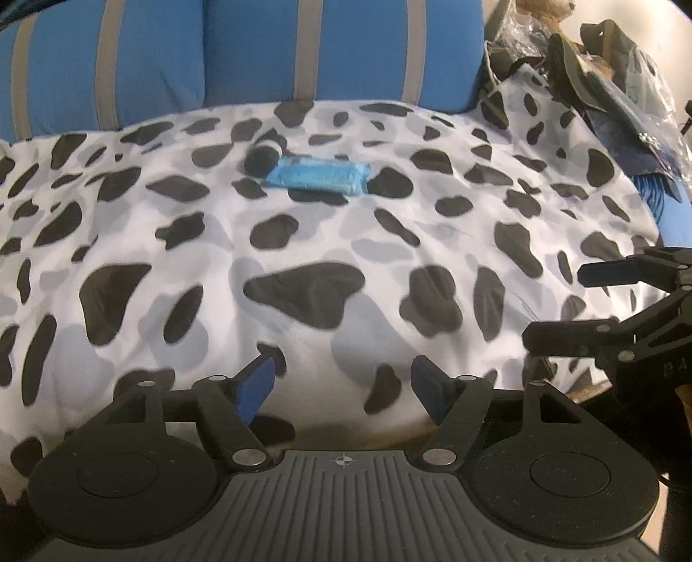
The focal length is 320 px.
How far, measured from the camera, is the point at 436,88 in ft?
1.872

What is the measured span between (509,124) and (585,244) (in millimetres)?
337

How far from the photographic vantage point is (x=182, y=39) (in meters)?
0.398

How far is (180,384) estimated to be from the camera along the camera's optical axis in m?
0.214

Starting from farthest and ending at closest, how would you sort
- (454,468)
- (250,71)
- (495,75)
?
(495,75) → (250,71) → (454,468)

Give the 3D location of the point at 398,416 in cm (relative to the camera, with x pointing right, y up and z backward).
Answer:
(4.6, -10.7, -25.1)

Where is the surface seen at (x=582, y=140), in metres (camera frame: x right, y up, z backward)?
(0.466, 0.288, -0.447)

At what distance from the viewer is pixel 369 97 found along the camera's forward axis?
562mm

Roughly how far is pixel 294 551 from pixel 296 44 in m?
0.648

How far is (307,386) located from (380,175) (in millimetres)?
308

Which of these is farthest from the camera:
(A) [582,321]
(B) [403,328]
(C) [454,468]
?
(B) [403,328]

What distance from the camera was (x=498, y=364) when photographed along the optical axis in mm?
290

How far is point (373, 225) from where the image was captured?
0.350 metres

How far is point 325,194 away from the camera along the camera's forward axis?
38.0cm

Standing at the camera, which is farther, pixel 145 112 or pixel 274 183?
pixel 145 112

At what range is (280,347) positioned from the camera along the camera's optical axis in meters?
0.245

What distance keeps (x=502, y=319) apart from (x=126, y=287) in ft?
1.207

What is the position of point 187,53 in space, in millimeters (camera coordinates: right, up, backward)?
(-286, 431, -419)

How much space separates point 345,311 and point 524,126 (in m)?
0.593

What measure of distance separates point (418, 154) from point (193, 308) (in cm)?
39.5

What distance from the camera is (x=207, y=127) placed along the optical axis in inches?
17.73

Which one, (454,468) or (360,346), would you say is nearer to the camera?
(454,468)

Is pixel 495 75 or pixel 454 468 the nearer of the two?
pixel 454 468
